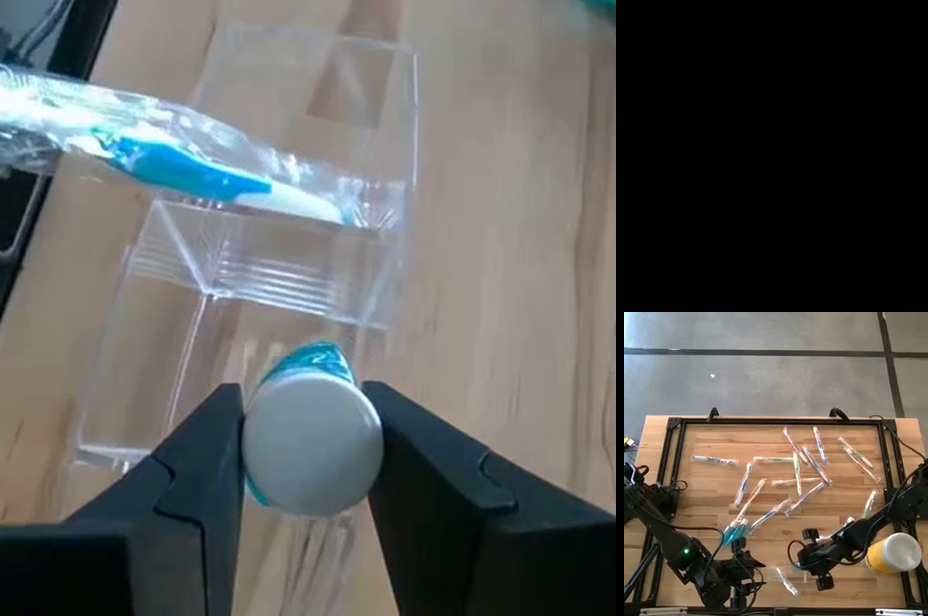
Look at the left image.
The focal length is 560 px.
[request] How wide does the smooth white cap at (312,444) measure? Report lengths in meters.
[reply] 0.020 meters.
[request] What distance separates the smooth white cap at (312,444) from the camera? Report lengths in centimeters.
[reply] 8.0 centimeters.
